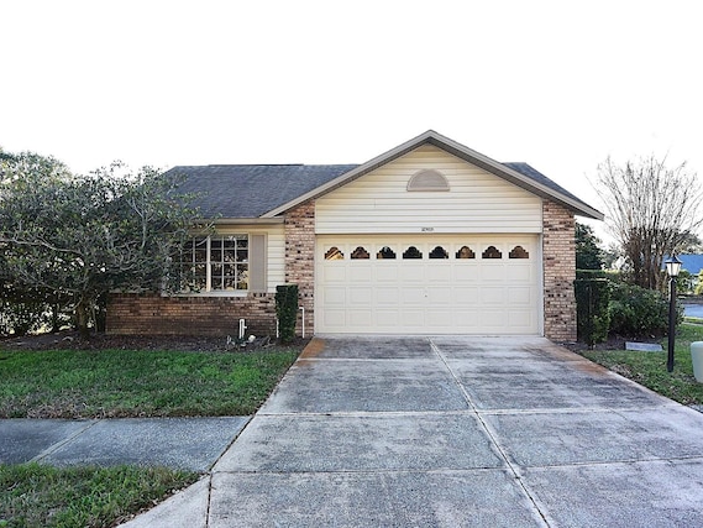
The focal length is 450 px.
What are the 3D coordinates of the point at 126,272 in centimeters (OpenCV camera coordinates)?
(-453, 17, 908)

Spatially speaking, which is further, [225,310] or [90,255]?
[225,310]

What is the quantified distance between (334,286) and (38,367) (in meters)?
5.93

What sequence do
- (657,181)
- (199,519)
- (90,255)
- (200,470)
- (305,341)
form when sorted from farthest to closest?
(657,181)
(305,341)
(90,255)
(200,470)
(199,519)

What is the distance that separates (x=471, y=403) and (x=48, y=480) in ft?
14.7

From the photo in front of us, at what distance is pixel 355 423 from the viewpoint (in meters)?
5.03

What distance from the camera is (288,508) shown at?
326cm

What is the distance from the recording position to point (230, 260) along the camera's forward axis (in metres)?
10.9

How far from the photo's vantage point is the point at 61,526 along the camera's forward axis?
301 centimetres

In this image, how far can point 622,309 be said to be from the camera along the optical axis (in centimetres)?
1024

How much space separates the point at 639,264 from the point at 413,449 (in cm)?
1454

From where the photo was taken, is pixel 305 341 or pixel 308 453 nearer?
pixel 308 453

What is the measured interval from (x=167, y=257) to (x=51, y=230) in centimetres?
209

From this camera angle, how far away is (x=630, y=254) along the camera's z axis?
15614 millimetres

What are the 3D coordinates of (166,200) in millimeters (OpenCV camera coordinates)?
(-3865, -1315, 9381)

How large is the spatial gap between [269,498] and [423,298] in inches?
302

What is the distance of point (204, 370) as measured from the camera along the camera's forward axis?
7.24m

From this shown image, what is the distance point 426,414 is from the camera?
5299 millimetres

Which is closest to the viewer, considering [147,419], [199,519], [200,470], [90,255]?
[199,519]

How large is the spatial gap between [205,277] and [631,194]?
14.9 metres

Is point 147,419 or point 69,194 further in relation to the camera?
point 69,194

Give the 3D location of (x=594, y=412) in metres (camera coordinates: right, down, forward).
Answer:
(2.95, 1.80, 5.37)

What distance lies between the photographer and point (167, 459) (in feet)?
13.4
